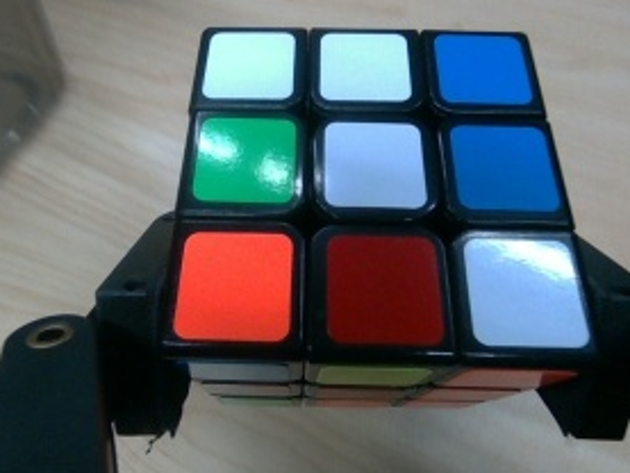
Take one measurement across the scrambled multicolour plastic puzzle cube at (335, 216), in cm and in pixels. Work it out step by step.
Actual size ≈ 5.9 cm
Endpoints: (176, 214), (571, 221)
Apparent size = sqrt((571 - 176)^2 + (221 - 214)^2) = 395 px
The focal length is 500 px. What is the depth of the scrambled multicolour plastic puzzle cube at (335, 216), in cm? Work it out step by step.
Depth = focal length * actual size / apparent size = 500 * 5.9 / 395 = 7.5 cm
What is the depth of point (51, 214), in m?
0.197
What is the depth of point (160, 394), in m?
0.075
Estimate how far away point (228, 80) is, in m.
0.085
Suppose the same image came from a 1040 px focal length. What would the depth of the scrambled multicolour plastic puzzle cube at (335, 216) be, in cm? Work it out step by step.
Depth = focal length * actual size / apparent size = 1040 * 5.9 / 395 = 15.5 cm
